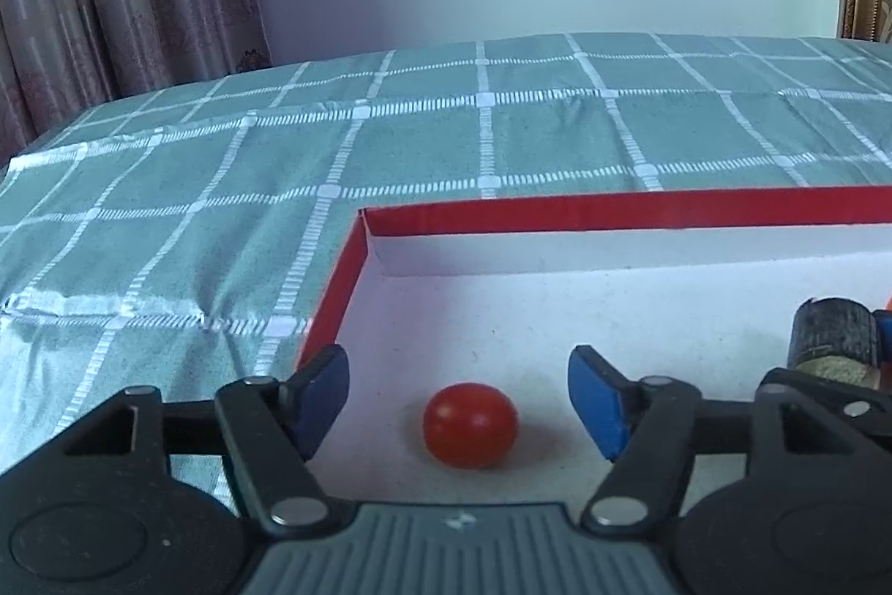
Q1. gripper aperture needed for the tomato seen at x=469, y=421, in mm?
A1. ~28 mm.

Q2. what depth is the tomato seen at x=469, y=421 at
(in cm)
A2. ~14.6 cm.

